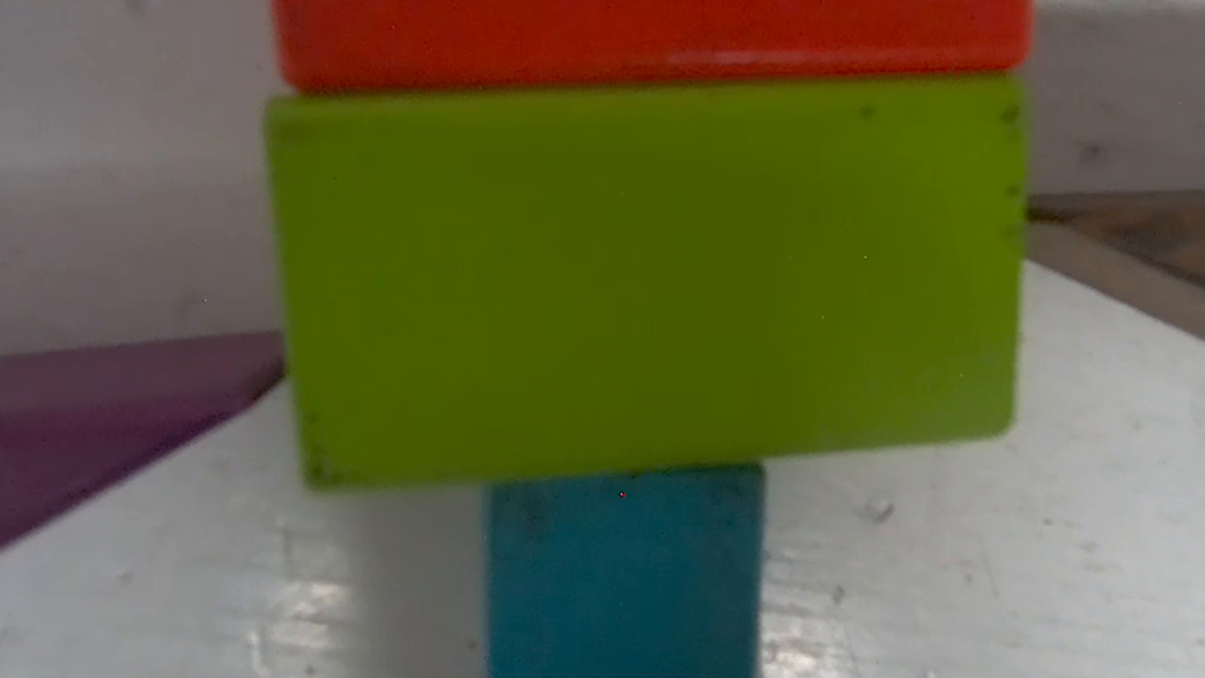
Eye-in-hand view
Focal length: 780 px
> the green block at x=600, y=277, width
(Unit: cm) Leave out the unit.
2.9
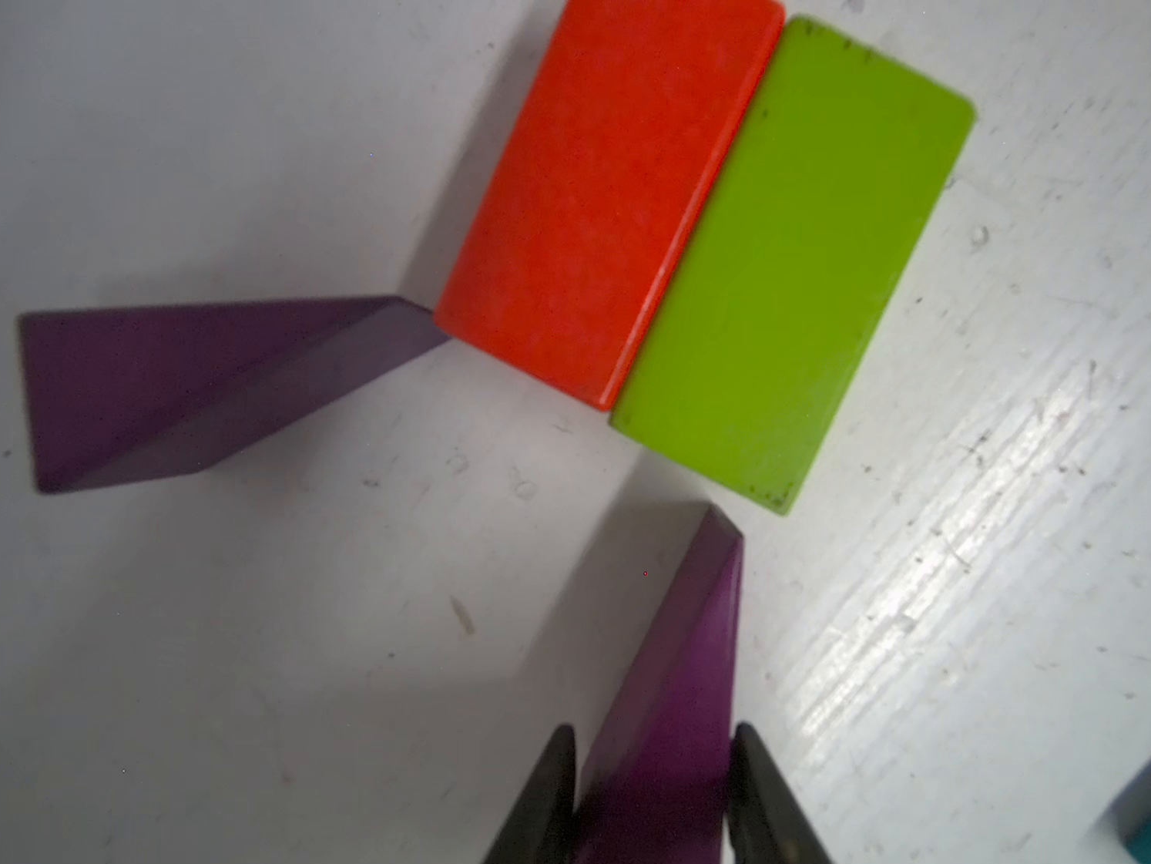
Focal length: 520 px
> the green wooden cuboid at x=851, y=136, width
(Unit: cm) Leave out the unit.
2.9
